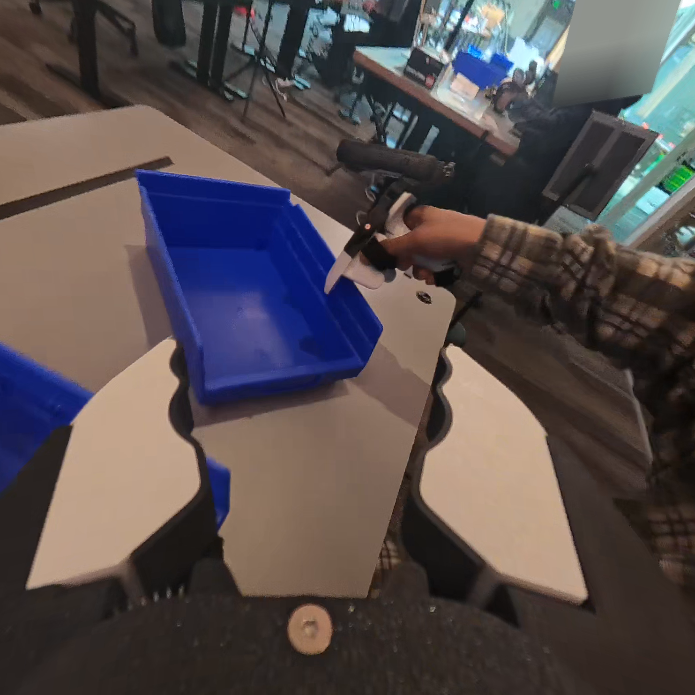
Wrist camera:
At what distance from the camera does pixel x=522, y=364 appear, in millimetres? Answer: 2236 millimetres
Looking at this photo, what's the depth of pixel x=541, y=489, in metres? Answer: 0.076 metres
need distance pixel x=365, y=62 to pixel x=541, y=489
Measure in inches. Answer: 74.0 inches
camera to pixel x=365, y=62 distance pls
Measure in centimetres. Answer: 157.2 centimetres
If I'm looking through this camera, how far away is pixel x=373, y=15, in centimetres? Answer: 347.6 centimetres
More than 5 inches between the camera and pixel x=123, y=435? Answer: No
